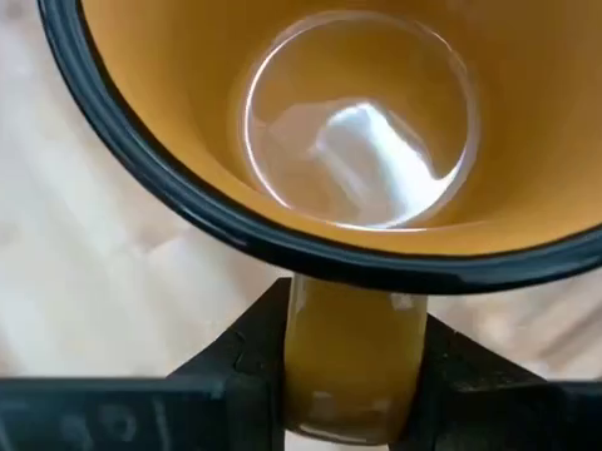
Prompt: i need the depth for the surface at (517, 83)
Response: 0.115 metres

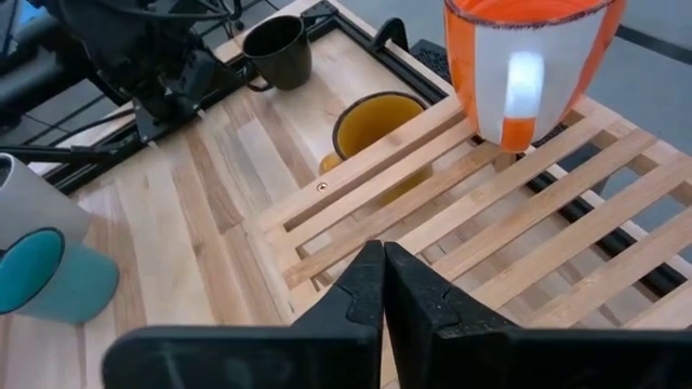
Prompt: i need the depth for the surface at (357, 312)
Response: 0.063 metres

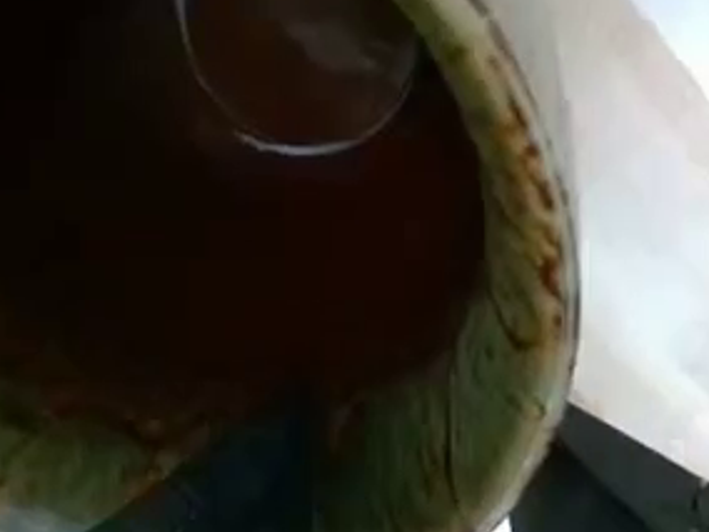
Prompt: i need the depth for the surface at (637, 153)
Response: 0.162 metres

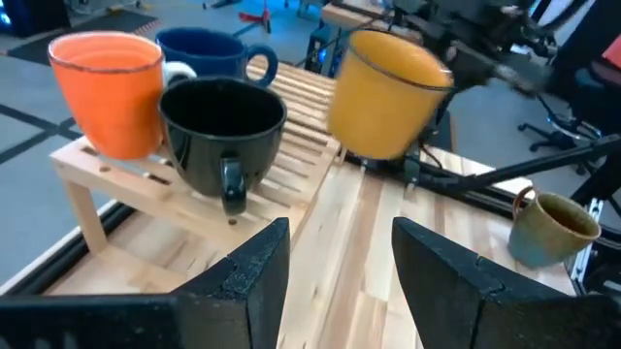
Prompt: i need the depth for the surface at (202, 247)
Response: 0.469 metres

